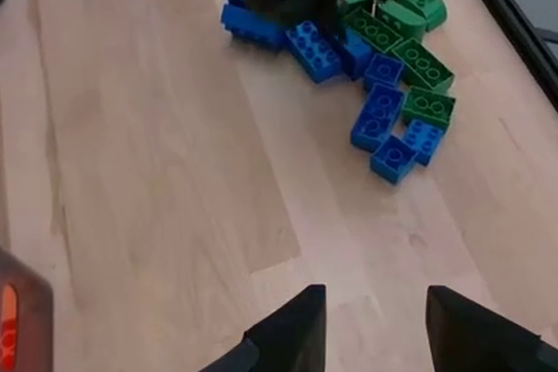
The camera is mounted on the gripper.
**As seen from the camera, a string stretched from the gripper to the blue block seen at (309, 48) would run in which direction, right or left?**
left

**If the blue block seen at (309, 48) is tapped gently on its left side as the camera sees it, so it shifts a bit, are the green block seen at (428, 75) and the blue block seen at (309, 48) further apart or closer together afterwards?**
closer together

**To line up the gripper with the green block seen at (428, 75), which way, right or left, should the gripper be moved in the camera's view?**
right

